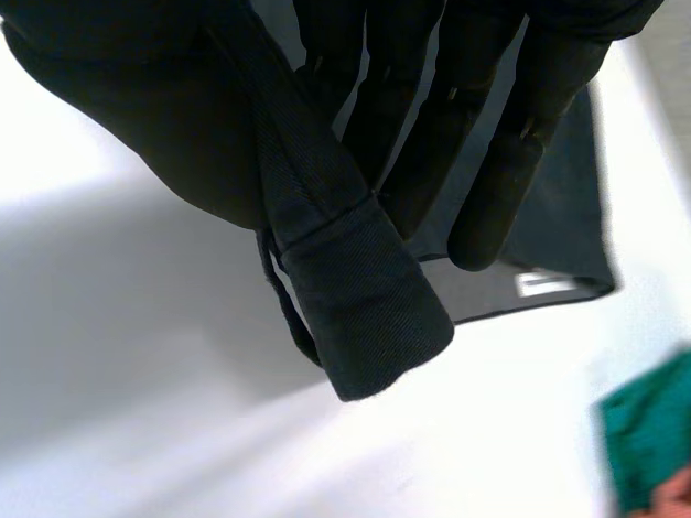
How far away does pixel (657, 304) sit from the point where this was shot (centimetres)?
45.1 cm.
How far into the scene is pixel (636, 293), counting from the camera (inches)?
17.0 in.
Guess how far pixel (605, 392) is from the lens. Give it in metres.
0.353 m.
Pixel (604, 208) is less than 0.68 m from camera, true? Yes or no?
Yes.
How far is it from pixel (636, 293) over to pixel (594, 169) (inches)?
5.3 in.
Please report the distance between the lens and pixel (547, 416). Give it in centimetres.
31.3 cm.
